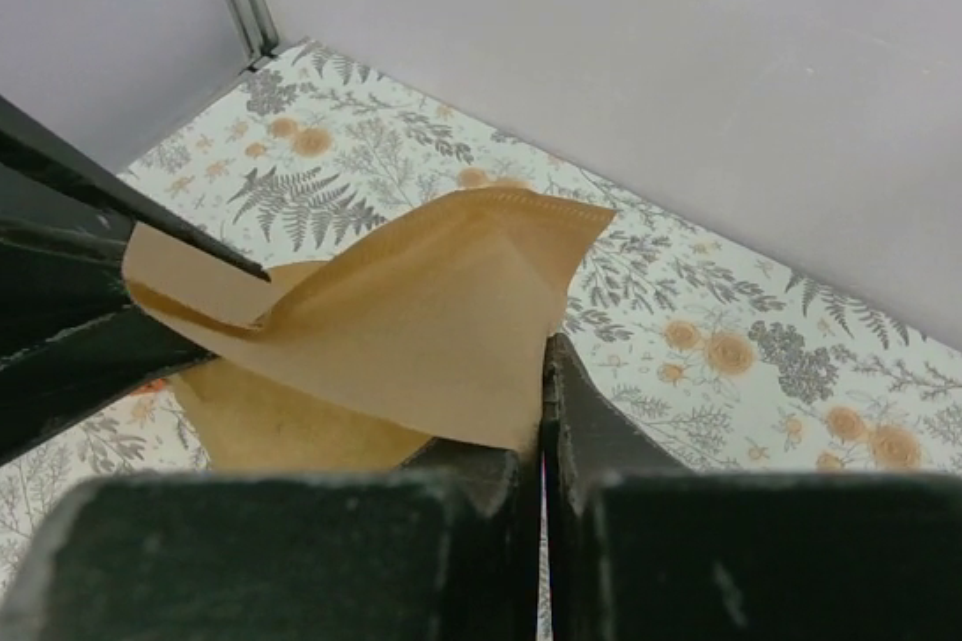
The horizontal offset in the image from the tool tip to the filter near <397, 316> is 0.027 metres left.
